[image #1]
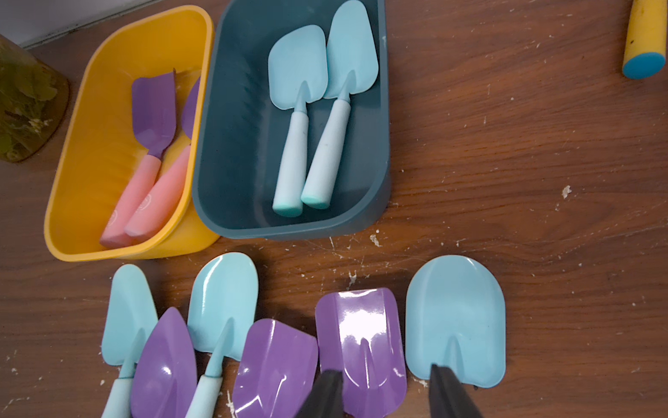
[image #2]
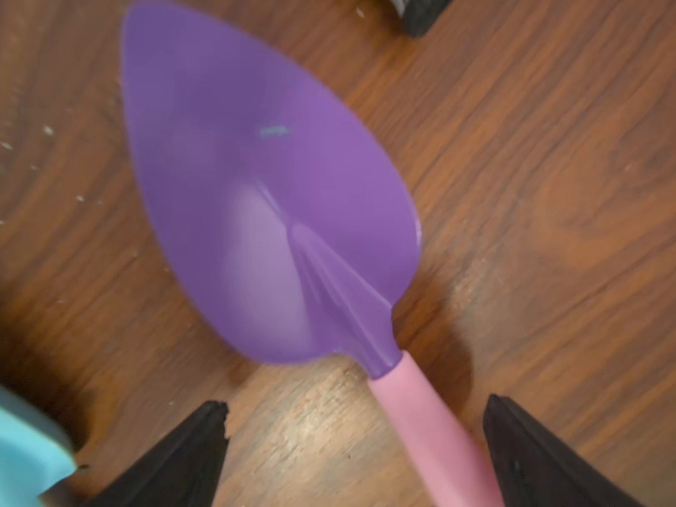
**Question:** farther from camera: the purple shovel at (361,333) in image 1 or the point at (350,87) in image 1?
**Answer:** point at (350,87) in image 1

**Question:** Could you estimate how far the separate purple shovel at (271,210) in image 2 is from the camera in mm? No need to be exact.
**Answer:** 98

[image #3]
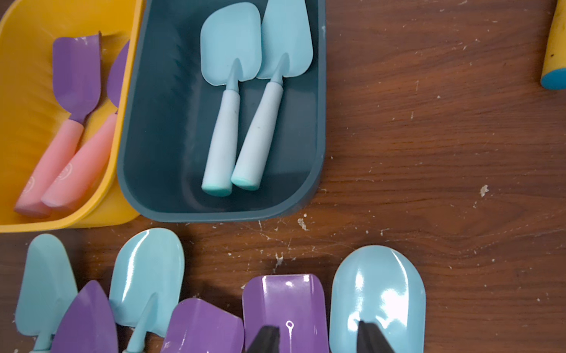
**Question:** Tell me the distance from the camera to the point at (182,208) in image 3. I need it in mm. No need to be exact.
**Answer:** 247

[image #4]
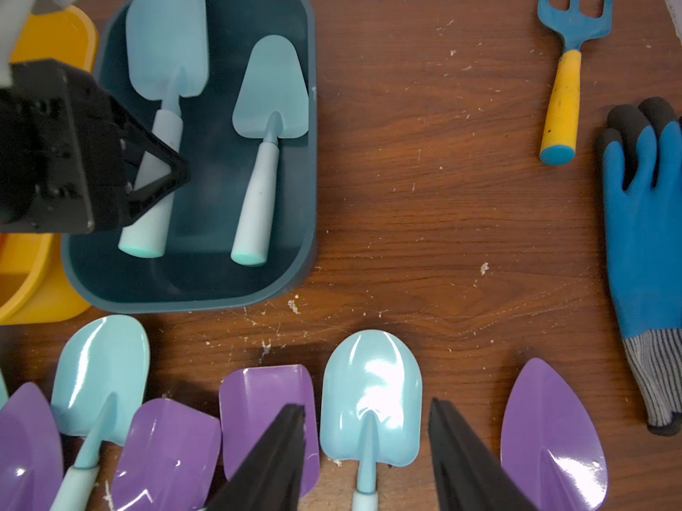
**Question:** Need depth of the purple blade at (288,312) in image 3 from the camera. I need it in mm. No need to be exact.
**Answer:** 204

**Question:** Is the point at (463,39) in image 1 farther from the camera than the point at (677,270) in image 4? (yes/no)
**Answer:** Yes.

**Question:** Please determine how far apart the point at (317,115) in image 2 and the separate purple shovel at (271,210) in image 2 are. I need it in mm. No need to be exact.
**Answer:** 33

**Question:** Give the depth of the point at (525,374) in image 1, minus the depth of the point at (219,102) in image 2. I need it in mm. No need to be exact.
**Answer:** 90

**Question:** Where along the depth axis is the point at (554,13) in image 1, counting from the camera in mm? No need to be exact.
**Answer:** 260

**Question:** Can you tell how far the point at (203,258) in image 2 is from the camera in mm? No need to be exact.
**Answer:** 102

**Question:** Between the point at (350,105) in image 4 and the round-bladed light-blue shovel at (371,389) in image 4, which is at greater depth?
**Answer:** point at (350,105) in image 4

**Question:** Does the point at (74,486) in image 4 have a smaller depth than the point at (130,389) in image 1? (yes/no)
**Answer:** Yes.

